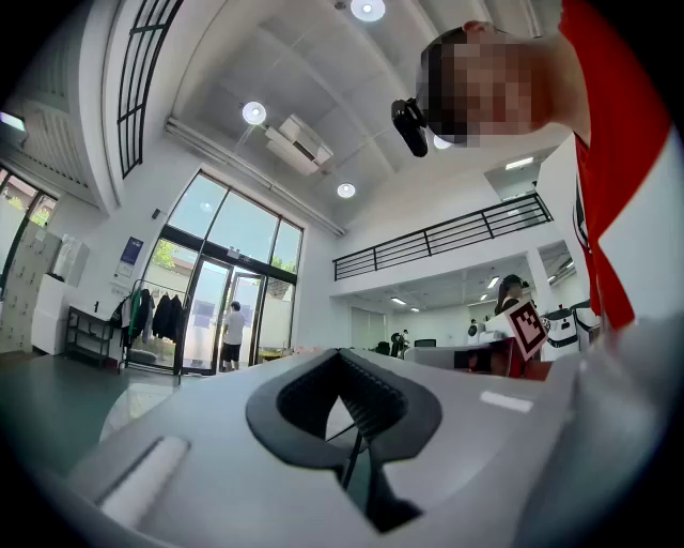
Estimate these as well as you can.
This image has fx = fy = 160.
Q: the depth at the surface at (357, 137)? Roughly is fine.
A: Estimated at 3.2 m.
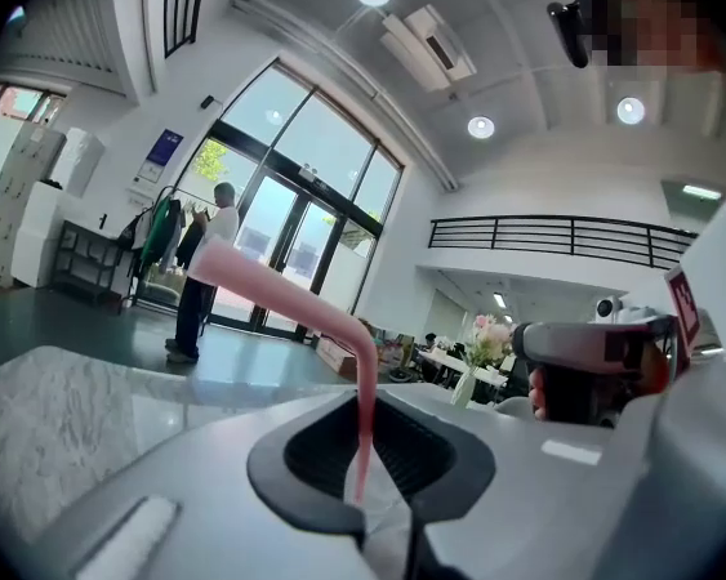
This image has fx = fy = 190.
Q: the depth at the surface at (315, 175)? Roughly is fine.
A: Estimated at 2.5 m.
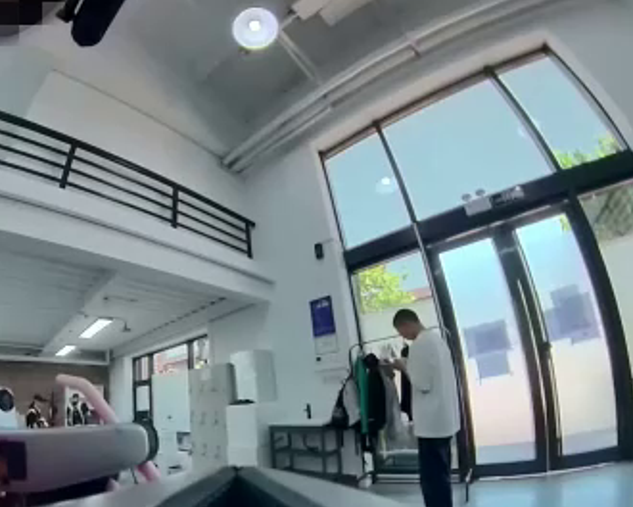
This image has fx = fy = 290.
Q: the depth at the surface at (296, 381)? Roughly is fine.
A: Estimated at 2.7 m.
